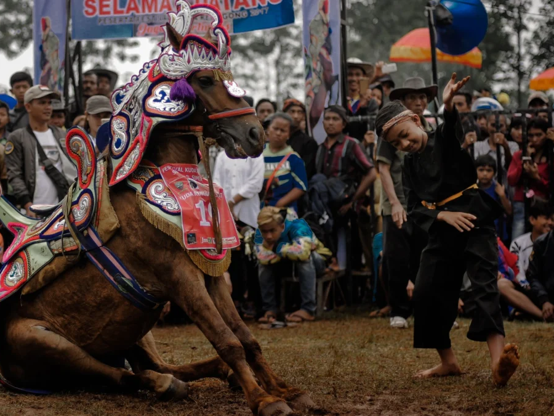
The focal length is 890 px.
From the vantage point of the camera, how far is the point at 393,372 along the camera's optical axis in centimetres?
637

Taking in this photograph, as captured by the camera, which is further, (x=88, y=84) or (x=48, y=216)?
(x=88, y=84)

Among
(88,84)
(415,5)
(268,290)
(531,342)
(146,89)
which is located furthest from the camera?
(415,5)

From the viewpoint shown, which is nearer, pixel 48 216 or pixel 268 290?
pixel 48 216

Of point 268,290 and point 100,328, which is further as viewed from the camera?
point 268,290

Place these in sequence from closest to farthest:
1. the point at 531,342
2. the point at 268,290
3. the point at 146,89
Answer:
the point at 146,89
the point at 531,342
the point at 268,290

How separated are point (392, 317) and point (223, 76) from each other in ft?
14.8

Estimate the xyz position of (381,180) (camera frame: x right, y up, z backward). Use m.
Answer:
(1.02, 0.27, -8.71)

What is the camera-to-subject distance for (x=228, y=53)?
5.37m

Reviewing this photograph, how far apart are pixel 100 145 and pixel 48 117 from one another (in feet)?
12.4

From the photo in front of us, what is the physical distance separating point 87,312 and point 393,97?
13.9 feet

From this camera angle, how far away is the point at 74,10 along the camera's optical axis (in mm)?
11233

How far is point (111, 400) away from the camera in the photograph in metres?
5.44

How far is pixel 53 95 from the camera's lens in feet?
30.9

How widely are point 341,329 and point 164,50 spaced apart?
4377mm

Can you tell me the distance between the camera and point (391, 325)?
8.95m

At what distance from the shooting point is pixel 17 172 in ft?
30.3

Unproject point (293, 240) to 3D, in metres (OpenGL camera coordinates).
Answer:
(0.18, -0.35, -9.61)

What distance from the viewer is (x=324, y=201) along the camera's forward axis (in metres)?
10.1

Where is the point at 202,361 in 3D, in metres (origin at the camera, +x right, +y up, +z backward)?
(-0.49, -1.01, -5.85)

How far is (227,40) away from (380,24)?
3289cm

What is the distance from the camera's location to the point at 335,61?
10457 millimetres

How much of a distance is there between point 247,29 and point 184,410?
666 cm
